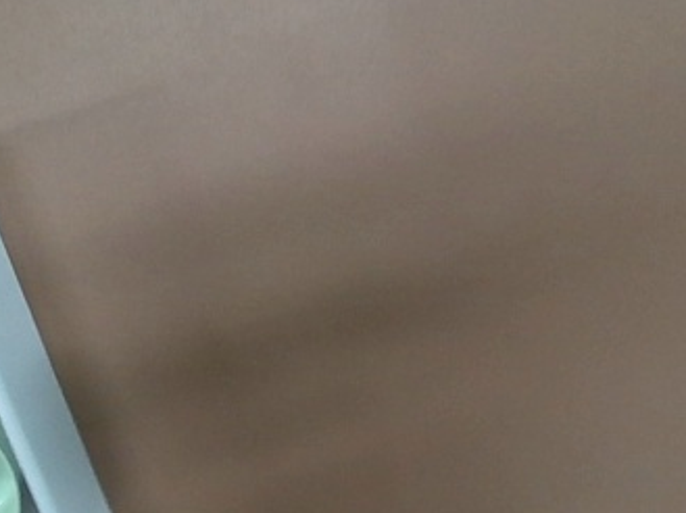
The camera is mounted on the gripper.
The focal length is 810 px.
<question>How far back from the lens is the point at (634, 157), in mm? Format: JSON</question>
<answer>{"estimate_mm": 466}</answer>
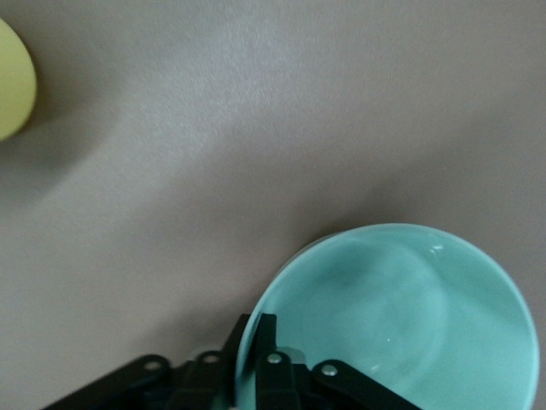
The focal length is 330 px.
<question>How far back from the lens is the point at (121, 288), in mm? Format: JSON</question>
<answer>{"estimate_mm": 161}</answer>
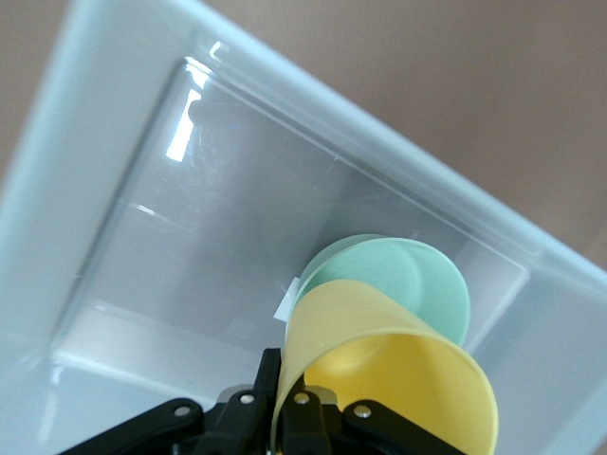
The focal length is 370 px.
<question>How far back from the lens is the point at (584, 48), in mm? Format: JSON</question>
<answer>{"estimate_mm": 239}</answer>
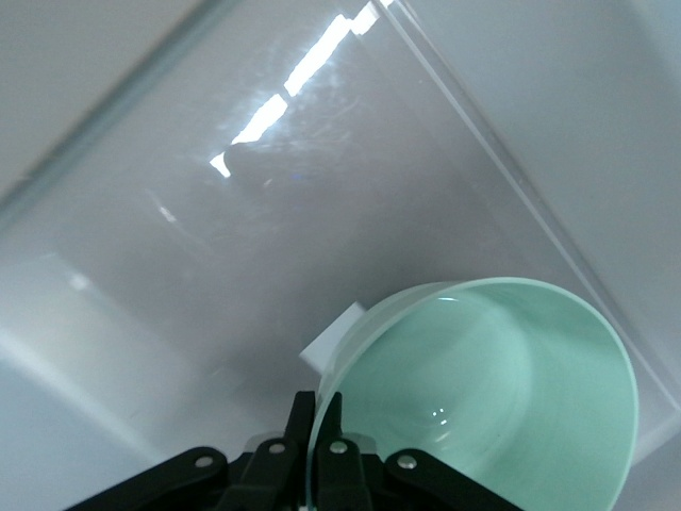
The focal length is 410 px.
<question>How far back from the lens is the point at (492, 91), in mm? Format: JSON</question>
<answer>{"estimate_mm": 165}</answer>
